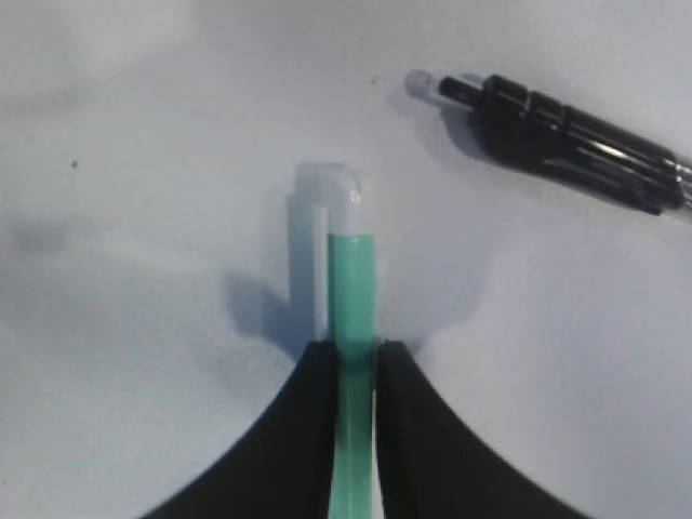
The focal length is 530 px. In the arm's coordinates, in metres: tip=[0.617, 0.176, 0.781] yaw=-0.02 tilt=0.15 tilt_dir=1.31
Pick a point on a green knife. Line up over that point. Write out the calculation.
Green knife: at (351, 324)
Spot straight below the gripper: (357, 382)
Gap right in the picture ~ -0.001 m
Gap up in the picture ~ 0.014 m
Picture right, in the arm's axes = (cos(yaw), sin(yaw)) = (cos(-0.02), sin(-0.02)) = (1.000, -0.020)
Picture up, in the arm's axes = (-sin(yaw), cos(yaw)) = (0.020, 1.000)
Move = gap right * picture right + gap up * picture up = -0.001 * (1.000, -0.020) + 0.014 * (0.020, 1.000) = (-0.001, 0.014) m
Target = tip + move = (0.617, 0.176) + (-0.001, 0.014) = (0.616, 0.190) m
Distance to move = sqrt((-0.001)**2 + 0.014**2) = 0.014 m
Lined up before the move (within 0.02 m)? 0.014 < 0.02, so yes
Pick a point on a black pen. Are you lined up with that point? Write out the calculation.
Black pen: at (572, 156)
Spot straight below the gripper: (357, 382)
Gap right in the picture ~ 0.044 m
Gap up in the picture ~ 0.051 m
Picture right, in the arm's axes = (cos(yaw), sin(yaw)) = (cos(-0.02), sin(-0.02)) = (1.000, -0.020)
Picture up, in the arm's axes = (-sin(yaw), cos(yaw)) = (0.020, 1.000)
Move = gap right * picture right + gap up * picture up = 0.044 * (1.000, -0.020) + 0.051 * (0.020, 1.000) = (0.045, 0.050) m
Target = tip + move = (0.617, 0.176) + (0.045, 0.050) = (0.662, 0.226) m
Distance to move = sqrt(0.045**2 + 0.050**2) = 0.067 m
Lined up (within 0.02 m)? 0.067 >= 0.02, so no
